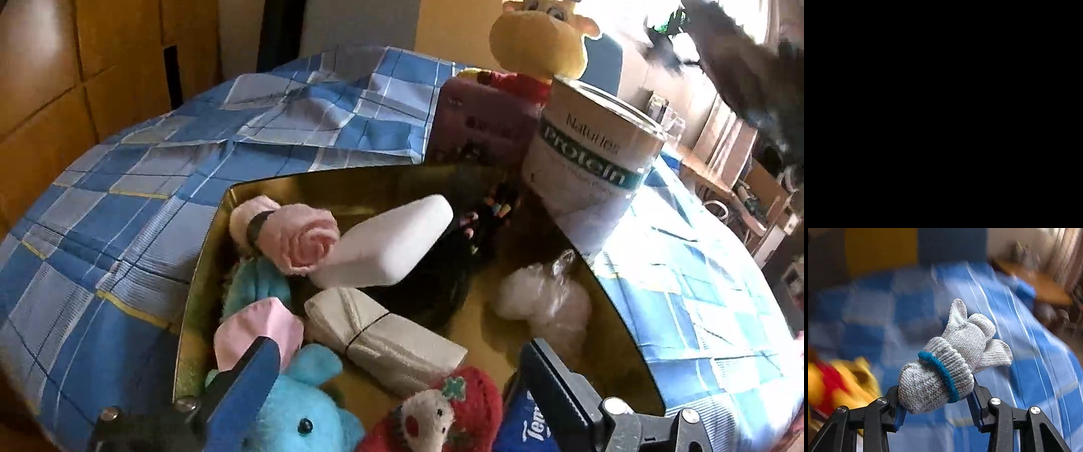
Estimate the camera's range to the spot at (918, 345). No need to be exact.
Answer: 16 inches
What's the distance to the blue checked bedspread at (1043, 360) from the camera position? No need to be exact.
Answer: 16 inches
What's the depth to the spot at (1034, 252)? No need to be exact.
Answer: 34 inches
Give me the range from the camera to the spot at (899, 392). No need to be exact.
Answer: 3 inches
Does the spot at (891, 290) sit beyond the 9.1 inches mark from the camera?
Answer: yep
